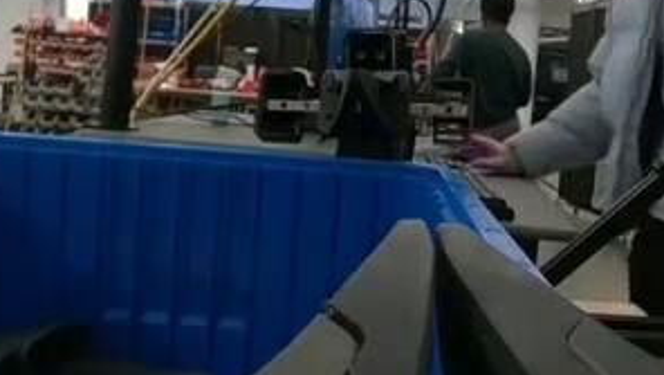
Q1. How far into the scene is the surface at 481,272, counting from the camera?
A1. 8.7 cm

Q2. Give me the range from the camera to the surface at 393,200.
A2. 36.5 cm

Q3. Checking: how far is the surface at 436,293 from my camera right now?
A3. 9.0 cm

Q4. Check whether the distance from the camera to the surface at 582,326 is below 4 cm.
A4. no

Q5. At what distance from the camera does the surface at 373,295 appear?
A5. 8.0 cm

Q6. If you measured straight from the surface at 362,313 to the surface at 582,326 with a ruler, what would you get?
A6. 2.2 cm

